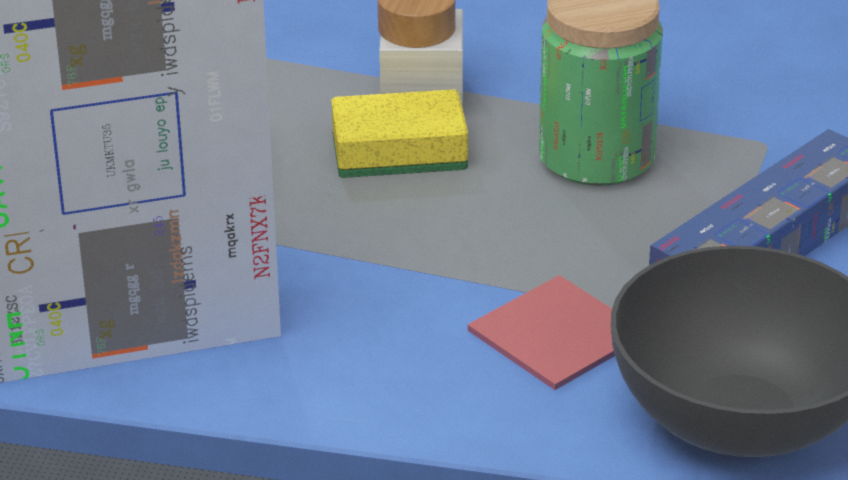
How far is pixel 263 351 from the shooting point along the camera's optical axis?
1371 millimetres

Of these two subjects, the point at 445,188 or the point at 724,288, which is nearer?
the point at 724,288

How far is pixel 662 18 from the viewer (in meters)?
1.694

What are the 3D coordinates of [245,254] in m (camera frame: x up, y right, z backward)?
(-0.008, -0.104, -1.342)

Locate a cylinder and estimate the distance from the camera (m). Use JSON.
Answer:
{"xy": [416, 21], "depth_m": 1.538}

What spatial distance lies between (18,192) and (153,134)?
8.1cm

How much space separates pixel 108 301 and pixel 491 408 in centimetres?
23.0

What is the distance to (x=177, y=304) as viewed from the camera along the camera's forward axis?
1349mm

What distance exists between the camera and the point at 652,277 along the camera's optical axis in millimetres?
1333

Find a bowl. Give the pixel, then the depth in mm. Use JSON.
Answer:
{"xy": [737, 348], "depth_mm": 1354}

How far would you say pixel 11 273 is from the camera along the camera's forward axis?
1.306m

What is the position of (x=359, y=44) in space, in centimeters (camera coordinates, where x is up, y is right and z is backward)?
(14.1, -4.7, -166.6)

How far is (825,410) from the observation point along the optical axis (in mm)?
1231

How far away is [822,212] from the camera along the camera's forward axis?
4.722 feet

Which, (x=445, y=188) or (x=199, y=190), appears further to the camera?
(x=445, y=188)

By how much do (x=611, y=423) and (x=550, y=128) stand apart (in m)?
0.259

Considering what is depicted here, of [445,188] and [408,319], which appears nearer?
[408,319]

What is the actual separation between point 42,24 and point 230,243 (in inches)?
7.27

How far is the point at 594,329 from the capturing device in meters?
1.379
